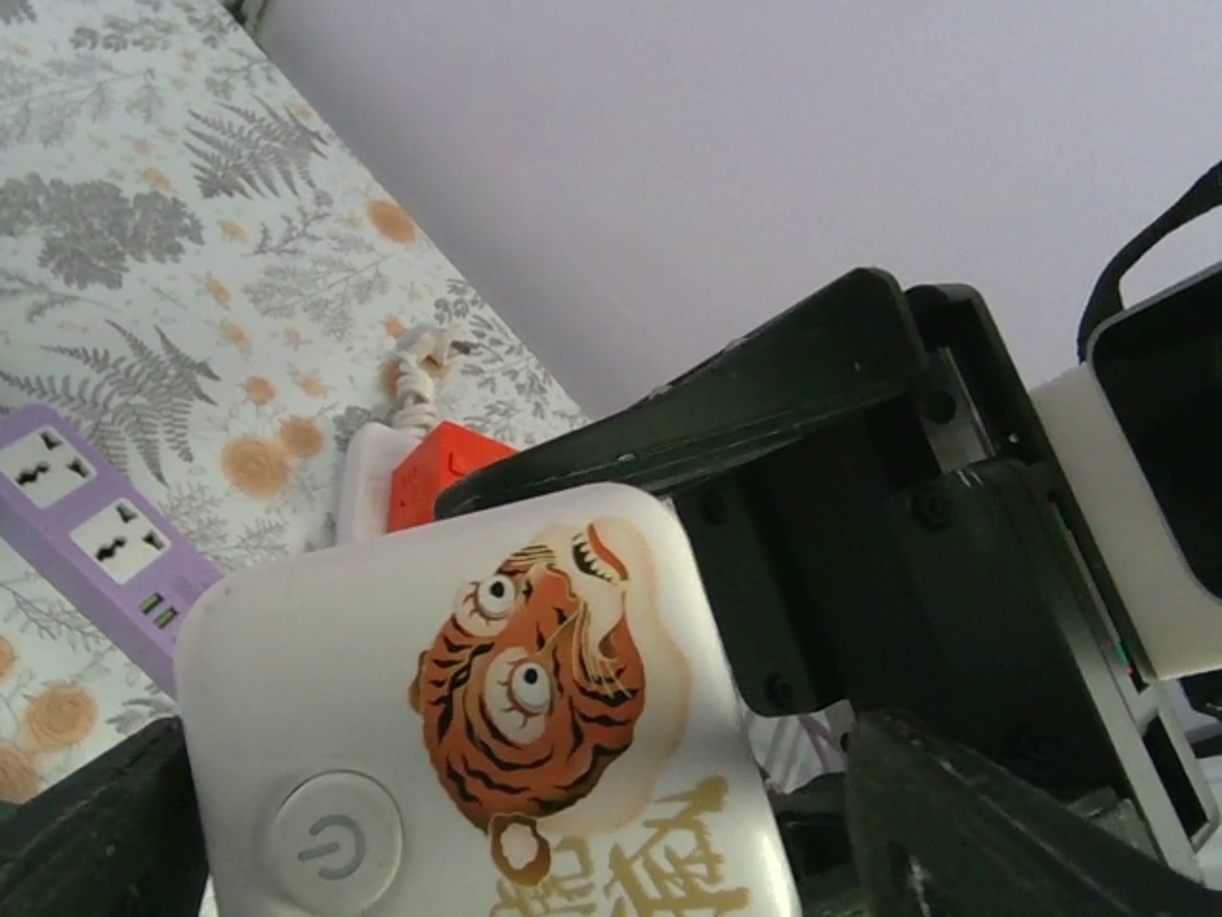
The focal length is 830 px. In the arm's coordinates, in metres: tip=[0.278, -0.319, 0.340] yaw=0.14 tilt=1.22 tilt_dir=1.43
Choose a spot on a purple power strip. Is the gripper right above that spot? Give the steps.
Purple power strip: pixel (37, 478)
Spot straight below the gripper: (531, 755)
Offset right in the picture: about -0.062 m
Offset up in the picture: about 0.199 m
Picture right, in the arm's axes = (cos(yaw), sin(yaw)) = (cos(0.14), sin(0.14)) = (0.990, 0.140)
Picture up, in the arm's axes = (-sin(yaw), cos(yaw)) = (-0.140, 0.990)
Move = offset right * picture right + offset up * picture up = -0.062 * (0.990, 0.140) + 0.199 * (-0.140, 0.990) = (-0.089, 0.188) m
Goal = tip + move = (0.278, -0.319) + (-0.089, 0.188) = (0.189, -0.131) m
Distance to move = sqrt((-0.089)^2 + 0.188^2) = 0.208 m
Lined up (within 0.02 m)? 0.208 >= 0.02, so no
